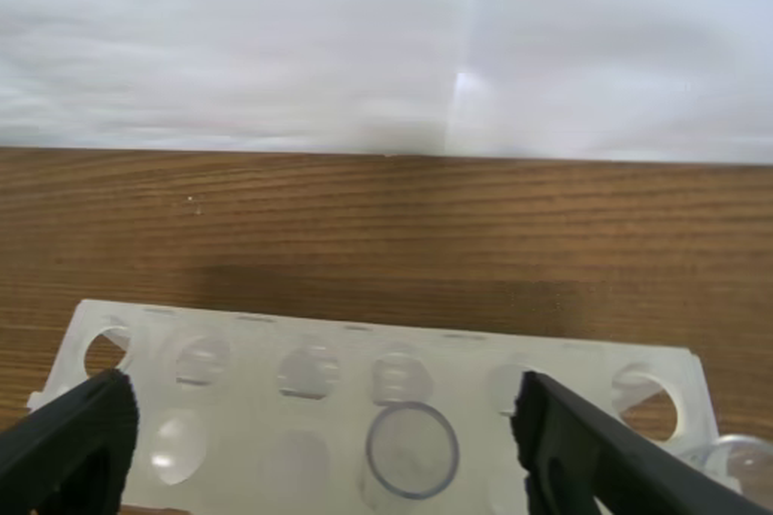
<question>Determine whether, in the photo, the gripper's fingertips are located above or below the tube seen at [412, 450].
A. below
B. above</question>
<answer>B.</answer>
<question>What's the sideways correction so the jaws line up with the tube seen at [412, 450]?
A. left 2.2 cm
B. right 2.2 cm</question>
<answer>B.</answer>
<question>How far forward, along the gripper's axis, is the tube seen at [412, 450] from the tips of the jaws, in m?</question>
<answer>0.013 m</answer>
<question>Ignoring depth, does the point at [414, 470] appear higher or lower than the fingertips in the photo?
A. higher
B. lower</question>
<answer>B.</answer>
